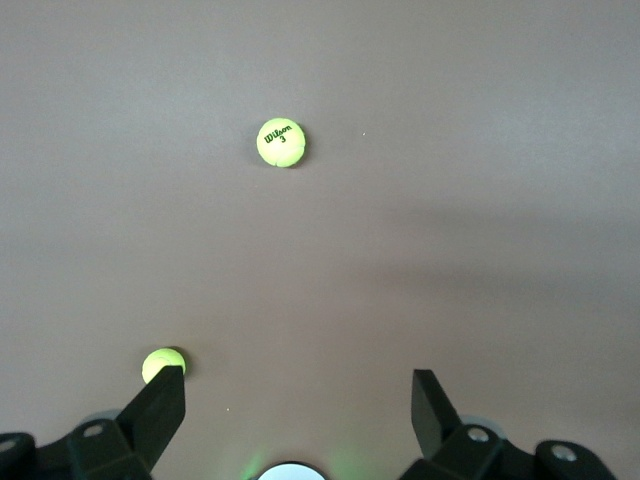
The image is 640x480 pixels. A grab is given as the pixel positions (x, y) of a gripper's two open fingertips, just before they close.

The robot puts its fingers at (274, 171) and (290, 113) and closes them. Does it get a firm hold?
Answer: Yes

